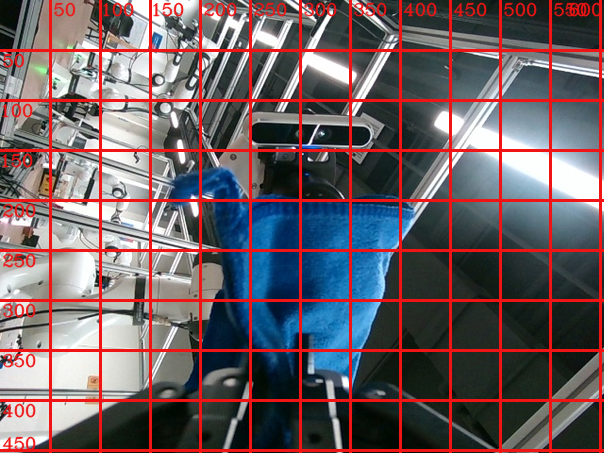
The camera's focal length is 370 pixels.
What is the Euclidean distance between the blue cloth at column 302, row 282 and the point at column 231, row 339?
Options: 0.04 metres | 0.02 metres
0.04 metres
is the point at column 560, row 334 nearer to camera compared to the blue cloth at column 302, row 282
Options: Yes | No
No
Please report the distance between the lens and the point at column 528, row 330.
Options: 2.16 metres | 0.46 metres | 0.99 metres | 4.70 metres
2.16 metres
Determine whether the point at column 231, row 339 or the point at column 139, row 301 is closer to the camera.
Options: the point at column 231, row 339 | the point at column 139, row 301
the point at column 231, row 339
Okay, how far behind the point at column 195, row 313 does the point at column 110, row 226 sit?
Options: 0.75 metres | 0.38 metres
0.75 metres
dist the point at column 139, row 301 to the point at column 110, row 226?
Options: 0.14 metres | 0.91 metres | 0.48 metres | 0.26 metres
0.91 metres
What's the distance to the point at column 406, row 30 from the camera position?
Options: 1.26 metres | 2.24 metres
1.26 metres
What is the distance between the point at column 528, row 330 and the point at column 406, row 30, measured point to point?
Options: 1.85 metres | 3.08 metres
1.85 metres
